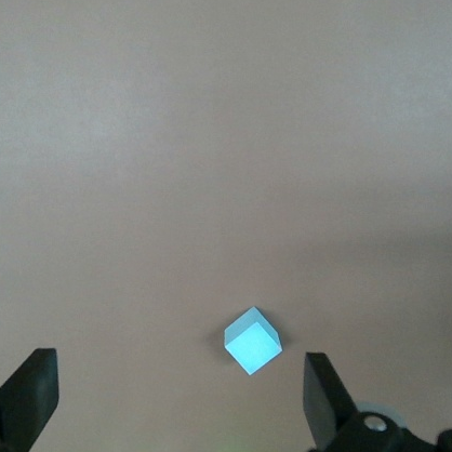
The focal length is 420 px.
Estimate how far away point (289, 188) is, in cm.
62.7
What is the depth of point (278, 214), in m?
0.63
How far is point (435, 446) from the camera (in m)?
0.10
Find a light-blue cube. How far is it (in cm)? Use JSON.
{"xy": [251, 340], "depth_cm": 60.3}
